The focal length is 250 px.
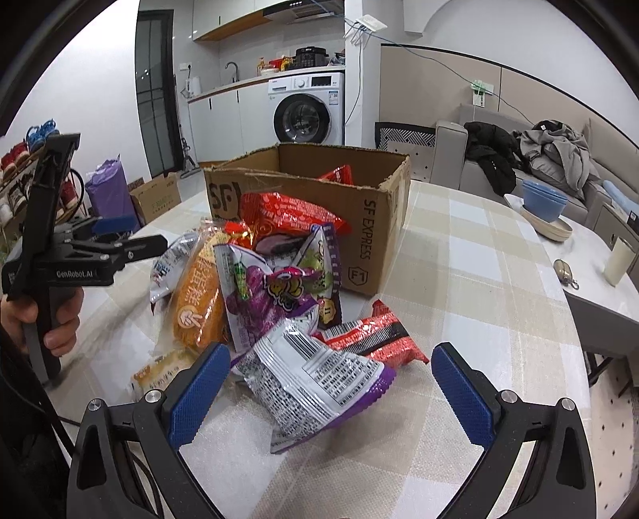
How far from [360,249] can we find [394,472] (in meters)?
0.172

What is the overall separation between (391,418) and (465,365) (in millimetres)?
91

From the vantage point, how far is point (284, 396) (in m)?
0.118

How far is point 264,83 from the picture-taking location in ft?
5.166

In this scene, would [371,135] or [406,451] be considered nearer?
[406,451]

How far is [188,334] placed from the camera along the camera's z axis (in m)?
0.141

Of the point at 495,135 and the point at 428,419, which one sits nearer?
the point at 428,419

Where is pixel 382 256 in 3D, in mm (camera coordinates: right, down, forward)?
(43, -17, 200)

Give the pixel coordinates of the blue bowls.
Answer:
(544,204)

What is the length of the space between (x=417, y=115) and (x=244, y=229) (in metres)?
2.233

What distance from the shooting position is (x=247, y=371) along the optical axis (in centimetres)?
14.1

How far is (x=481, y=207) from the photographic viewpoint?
0.412 metres

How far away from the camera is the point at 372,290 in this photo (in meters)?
0.225

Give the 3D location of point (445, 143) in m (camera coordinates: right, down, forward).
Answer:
(0.698, -0.809, 1.207)

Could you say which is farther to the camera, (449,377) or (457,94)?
(457,94)

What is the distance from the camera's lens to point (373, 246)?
0.641 feet

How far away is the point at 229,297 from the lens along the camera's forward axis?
158 mm

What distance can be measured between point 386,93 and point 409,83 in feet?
0.775
